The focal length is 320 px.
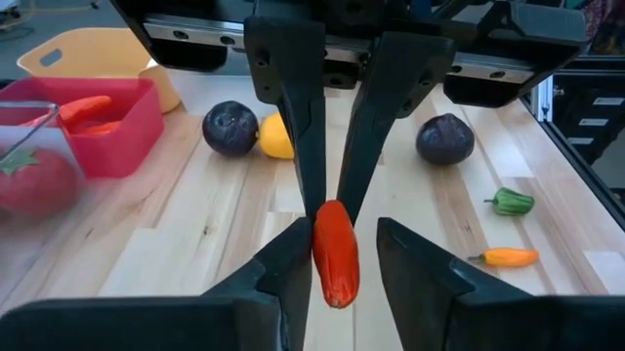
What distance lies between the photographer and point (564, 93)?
1.762ft

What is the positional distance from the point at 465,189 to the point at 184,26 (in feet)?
1.074

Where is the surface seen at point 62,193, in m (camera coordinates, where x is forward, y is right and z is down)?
(0.329, -0.265, 0.015)

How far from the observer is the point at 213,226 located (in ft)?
1.059

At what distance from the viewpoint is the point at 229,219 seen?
0.329 meters

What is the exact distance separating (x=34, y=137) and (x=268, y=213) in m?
0.229

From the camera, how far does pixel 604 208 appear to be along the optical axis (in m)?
0.336

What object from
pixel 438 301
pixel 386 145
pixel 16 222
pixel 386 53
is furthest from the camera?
pixel 386 145

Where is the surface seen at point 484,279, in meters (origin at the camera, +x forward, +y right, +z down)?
(0.064, 0.034, 0.020)

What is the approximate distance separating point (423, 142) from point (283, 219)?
0.187 metres

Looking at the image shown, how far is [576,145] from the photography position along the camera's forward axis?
596 millimetres

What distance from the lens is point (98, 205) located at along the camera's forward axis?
13.57 inches

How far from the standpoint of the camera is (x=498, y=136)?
42.8 centimetres

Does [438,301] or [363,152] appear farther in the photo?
[363,152]

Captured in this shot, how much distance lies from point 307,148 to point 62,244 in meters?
0.321

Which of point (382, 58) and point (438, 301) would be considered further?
point (382, 58)

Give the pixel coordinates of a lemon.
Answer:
(276, 136)

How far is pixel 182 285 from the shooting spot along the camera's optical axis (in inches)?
10.92
